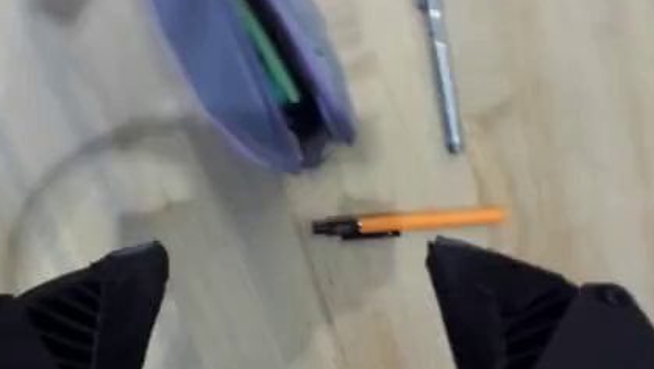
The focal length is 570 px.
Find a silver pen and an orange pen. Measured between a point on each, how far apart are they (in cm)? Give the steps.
Silver pen: pixel (451, 125), depth ≈ 39.9 cm
Orange pen: pixel (358, 227), depth ≈ 40.0 cm
Difference in the image plane ≈ 9.6 cm
Depth difference = 40.0 − 39.9 = 0.1 cm
Distance = √(difference in the image plane² + depth difference²) = √(9.6² + 0.1²) = 9.6 cm
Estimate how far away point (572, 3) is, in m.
0.405
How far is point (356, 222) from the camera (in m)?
0.400
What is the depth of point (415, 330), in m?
0.434
